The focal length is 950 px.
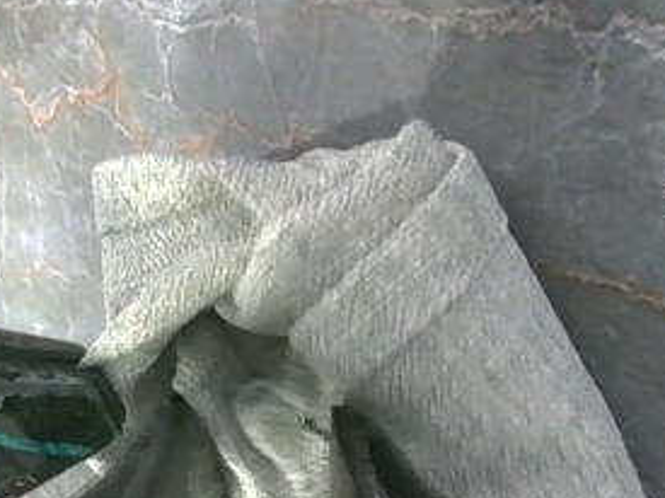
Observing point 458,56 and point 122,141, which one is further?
point 122,141

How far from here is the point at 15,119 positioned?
0.232 m

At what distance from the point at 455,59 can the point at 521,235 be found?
26 millimetres

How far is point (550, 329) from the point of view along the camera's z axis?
127 millimetres

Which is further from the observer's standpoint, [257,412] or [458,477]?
[257,412]

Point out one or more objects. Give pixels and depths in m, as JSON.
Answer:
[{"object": "napkin", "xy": [470, 322], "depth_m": 0.122}]

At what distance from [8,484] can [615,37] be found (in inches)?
3.97

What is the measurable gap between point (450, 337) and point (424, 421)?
0.041ft

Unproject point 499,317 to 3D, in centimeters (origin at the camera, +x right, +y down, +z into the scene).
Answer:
(2.1, 0.9, 12.3)

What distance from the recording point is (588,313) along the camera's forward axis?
5.09 inches

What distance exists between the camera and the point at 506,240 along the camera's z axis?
0.129 meters

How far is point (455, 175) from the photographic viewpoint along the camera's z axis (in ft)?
0.401

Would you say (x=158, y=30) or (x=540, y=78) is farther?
(x=158, y=30)

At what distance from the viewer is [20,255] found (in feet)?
0.817

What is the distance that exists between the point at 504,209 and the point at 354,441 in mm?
39

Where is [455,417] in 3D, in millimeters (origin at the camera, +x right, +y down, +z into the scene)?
(16, 22, 124)

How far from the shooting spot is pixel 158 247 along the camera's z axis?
0.135 meters

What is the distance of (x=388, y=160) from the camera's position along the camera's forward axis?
0.121 metres
